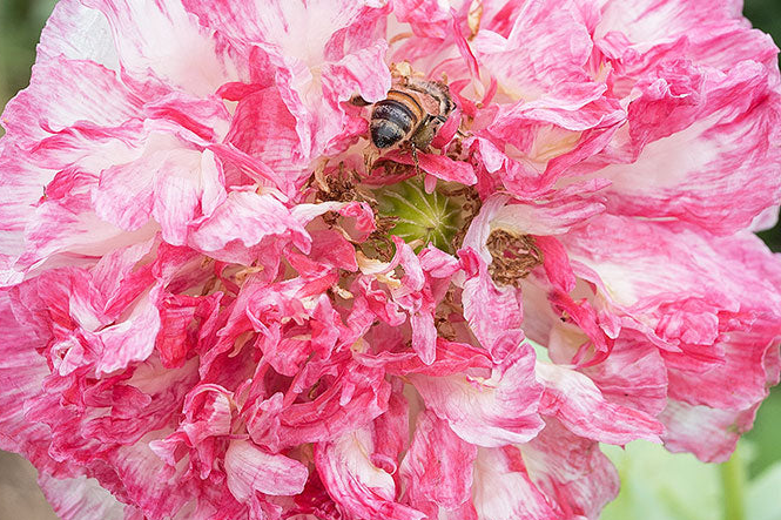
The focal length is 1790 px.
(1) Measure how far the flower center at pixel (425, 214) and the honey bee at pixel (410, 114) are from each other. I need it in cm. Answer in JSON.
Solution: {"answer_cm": 1.8}
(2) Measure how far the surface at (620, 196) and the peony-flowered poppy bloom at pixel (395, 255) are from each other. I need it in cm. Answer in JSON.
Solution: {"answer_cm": 3.1}
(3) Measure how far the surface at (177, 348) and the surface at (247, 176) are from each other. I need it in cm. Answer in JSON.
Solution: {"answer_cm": 2.2}
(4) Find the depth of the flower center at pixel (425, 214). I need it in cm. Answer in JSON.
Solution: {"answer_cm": 22.3}
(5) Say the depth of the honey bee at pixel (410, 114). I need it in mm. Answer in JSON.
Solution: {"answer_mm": 209}
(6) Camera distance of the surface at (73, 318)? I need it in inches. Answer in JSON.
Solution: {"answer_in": 8.2}
